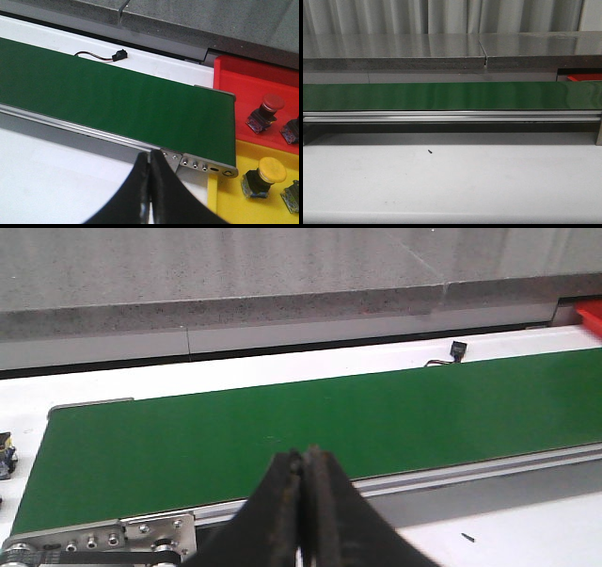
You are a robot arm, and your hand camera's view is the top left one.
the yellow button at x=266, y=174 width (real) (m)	0.04
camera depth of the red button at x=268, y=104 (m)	0.41
